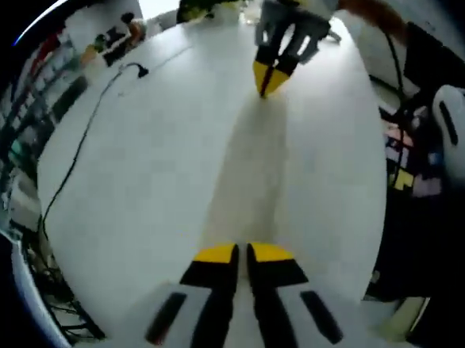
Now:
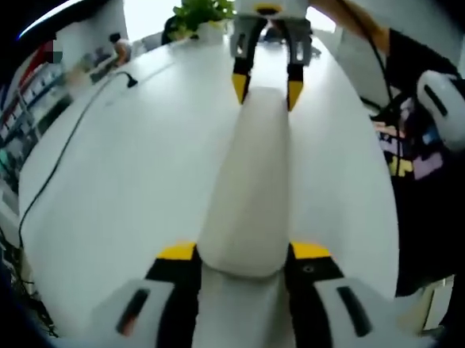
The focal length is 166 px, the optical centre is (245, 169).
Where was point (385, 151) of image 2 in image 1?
[388, 159]
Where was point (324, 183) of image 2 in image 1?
[313, 190]
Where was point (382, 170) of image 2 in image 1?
[380, 179]
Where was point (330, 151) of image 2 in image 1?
[327, 156]
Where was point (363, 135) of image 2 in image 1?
[368, 137]
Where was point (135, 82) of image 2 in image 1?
[146, 72]
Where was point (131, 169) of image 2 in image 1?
[144, 166]
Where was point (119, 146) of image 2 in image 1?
[133, 142]
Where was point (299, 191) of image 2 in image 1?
[286, 196]
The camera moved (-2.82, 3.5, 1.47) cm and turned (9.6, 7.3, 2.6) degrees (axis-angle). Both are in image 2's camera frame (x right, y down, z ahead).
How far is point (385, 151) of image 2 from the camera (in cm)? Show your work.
Match in image 1: (388, 159)
Lens distortion: too large to triangulate
Estimated depth ≈ 20.2 cm
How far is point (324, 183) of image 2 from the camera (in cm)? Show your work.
Match in image 1: (313, 190)
Lens distortion: too large to triangulate
Estimated depth ≈ 15.9 cm
